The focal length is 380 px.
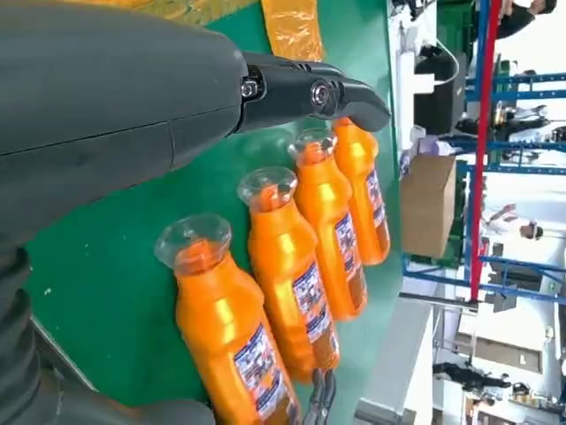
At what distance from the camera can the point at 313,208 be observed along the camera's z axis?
1.442ft

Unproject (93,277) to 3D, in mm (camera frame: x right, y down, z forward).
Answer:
(-129, 44, 259)

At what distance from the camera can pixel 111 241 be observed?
26.8 cm

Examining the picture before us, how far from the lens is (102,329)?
268 millimetres

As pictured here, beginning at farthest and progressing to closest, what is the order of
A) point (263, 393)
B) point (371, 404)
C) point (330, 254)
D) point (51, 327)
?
point (371, 404) → point (330, 254) → point (263, 393) → point (51, 327)

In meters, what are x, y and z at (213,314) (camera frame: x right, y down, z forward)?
(-0.054, 0.080, 0.296)

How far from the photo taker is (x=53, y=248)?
0.233 meters

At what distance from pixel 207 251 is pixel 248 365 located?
10.8cm

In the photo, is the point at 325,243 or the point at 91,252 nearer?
the point at 91,252

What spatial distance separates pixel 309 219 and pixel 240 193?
0.350 feet

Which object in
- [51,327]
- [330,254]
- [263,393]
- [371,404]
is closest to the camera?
[51,327]

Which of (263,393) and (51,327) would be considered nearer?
(51,327)

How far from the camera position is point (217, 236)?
29.0 centimetres

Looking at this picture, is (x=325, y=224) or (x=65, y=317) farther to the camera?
(x=325, y=224)

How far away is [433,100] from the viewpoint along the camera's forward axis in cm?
87.5

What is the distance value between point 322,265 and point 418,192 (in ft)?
1.532

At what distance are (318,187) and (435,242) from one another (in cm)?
56.0

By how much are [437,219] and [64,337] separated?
786mm

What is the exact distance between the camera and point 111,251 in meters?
0.269

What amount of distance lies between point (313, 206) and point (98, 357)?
0.860 feet

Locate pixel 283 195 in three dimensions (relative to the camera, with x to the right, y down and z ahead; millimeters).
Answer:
(0, -16, 363)

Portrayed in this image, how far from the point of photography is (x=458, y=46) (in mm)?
1816

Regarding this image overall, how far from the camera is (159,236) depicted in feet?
0.966
